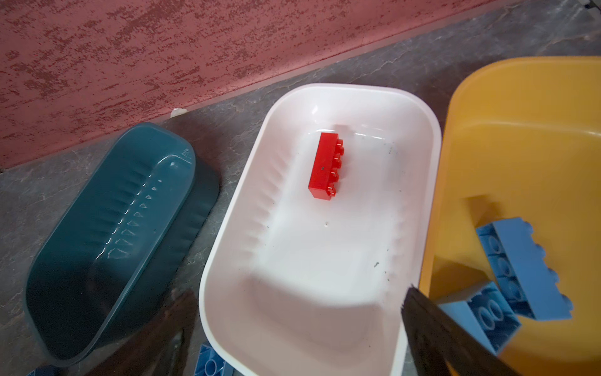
Q1. Which side of the image would the white tub located at (311, 269) move toward on its way to the yellow container located at (520, 157), the left or the right?
A1. right

Q2. I'm trying to figure out the layout here. Is the white tub located at (311, 269) on the left or the right of the blue lego located at (526, 281) in the photo?
A2. left

Q3. To get the red lego located at (326, 165) over to the blue lego located at (526, 281), would it have to go right or left in the image?
A3. right

Q4. Is the blue lego located at (526, 281) farther from the camera or closer to it than the white tub located at (311, 269)?
A4. closer

